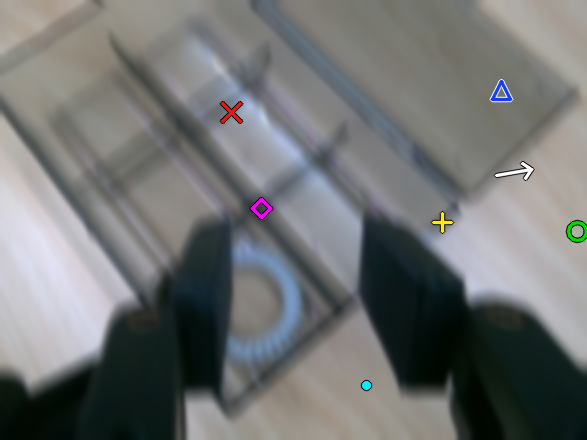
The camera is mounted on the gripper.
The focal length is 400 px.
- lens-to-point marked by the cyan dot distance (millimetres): 191
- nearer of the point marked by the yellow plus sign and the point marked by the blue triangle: point marked by the yellow plus sign
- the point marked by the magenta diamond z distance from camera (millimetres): 201
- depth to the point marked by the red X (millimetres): 221
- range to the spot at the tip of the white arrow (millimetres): 226
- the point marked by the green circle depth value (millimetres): 219
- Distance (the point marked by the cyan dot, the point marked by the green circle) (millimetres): 137
